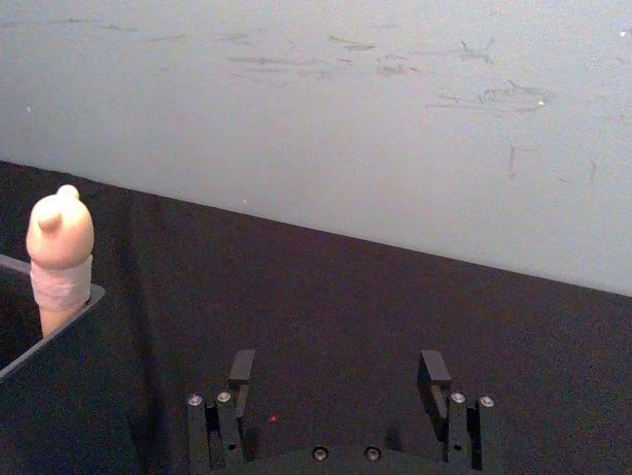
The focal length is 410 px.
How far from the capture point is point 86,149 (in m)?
0.487

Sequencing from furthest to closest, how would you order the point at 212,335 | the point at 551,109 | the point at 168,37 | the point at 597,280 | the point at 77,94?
the point at 77,94 > the point at 168,37 > the point at 597,280 > the point at 551,109 > the point at 212,335

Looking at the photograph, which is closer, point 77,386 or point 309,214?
point 77,386

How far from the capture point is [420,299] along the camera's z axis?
0.328 metres

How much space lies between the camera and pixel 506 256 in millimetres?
378

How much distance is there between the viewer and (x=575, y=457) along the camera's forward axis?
0.220 meters

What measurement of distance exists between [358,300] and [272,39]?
23.7 cm

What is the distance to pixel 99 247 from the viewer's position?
0.373 metres

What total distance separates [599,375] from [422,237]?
0.181 meters

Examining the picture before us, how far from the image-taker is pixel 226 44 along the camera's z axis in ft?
1.211

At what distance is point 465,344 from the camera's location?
287mm

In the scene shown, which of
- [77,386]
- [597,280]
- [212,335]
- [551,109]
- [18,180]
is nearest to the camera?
[77,386]

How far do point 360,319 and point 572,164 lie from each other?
0.212m

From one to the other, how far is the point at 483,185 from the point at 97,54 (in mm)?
406

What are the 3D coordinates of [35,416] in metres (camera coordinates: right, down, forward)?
(-0.086, 0.055, 0.124)

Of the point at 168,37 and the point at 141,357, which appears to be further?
the point at 168,37

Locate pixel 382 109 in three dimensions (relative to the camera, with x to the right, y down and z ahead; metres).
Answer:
(0.058, -0.111, 0.351)

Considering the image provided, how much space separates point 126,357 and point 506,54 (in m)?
0.348

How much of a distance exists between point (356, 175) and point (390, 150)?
0.041 metres

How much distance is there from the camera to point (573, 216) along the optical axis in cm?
34.1

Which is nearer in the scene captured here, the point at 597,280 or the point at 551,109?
the point at 551,109

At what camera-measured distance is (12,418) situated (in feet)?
0.380

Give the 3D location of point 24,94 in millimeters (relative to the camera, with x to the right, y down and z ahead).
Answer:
(-345, -169, 476)
